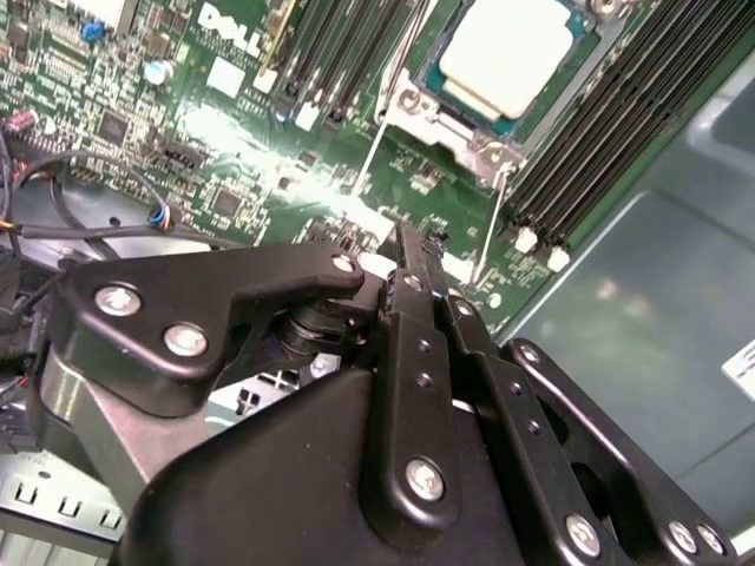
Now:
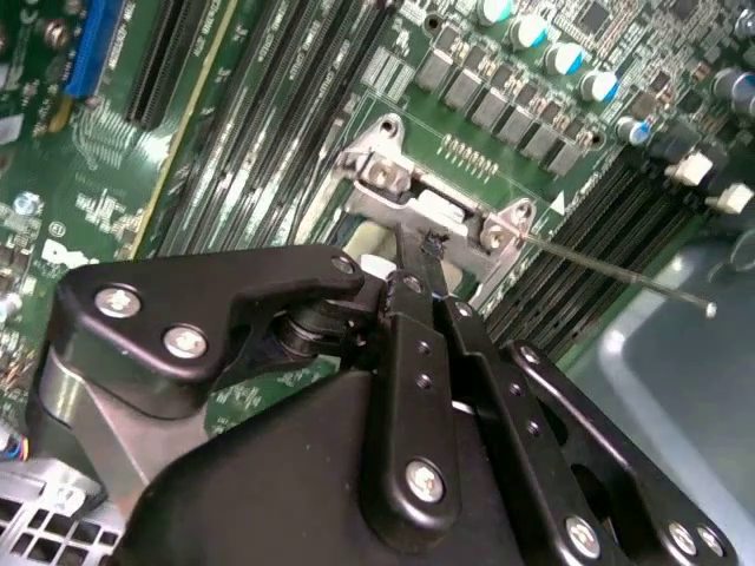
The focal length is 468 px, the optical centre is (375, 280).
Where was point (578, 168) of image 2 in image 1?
out of view
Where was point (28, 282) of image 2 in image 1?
[182, 49]
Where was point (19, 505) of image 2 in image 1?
hidden
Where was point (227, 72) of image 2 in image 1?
out of view
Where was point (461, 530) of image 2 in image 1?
on the gripper
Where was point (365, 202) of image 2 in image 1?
out of view
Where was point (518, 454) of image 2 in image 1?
on the gripper
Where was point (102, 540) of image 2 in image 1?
hidden
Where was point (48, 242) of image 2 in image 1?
[206, 4]
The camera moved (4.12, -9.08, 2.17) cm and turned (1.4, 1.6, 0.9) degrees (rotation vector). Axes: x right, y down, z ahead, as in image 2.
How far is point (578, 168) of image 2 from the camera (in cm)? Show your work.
In image 1: out of view, so can't triangulate
Depth by eye ≈ 15.9 cm
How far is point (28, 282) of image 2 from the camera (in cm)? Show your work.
In image 1: (182, 49)
Lens distortion: small
With the camera's turn undone = (182, 49) rotated by (-1.4, -1.6, -0.9) degrees = (165, 64)
Shift in y = 64 - 282 = -218 px
Pixels from centre = 64 - 280 = -216 px
Depth = (focal length * move down - pixels from centre * move ahead) / shift = (468 * (-9.08) - (-216) * 2.17) / (-218) = (-4249.44 - (-468.72)) / (-218) = -3780.72 / (-218) = 17.3 cm
